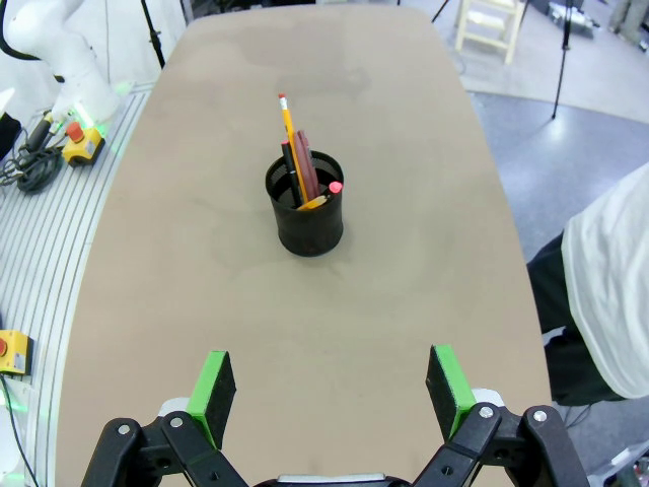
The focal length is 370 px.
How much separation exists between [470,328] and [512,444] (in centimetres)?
33.6

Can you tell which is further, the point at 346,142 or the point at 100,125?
the point at 100,125

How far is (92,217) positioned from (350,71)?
1.935ft

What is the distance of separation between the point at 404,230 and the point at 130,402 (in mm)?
397

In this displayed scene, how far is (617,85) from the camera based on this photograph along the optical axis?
2180 millimetres

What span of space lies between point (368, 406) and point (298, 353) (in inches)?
3.73

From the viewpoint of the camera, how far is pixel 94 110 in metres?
0.746

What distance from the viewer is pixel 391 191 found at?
19.36 inches

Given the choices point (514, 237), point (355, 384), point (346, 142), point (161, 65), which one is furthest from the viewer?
point (161, 65)

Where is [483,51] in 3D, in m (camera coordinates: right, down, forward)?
(1.177, -1.512, 2.278)

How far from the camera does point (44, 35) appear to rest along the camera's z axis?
0.513 meters

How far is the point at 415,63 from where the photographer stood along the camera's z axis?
0.642m

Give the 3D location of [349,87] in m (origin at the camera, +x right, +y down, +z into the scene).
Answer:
(0.043, -0.293, 0.603)

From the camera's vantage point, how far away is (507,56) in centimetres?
216.9

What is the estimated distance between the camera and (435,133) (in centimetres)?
54.4

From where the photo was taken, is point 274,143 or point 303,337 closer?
point 303,337

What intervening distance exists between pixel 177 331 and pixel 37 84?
157.4 centimetres

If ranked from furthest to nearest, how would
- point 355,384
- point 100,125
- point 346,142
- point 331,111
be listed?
point 100,125 > point 331,111 > point 346,142 > point 355,384

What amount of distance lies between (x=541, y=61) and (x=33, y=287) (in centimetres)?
324.4

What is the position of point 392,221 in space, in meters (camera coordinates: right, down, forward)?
(0.087, -0.042, 0.468)

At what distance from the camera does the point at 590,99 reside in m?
2.045

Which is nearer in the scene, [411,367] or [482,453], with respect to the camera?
[482,453]

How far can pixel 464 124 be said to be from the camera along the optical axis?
0.556 meters
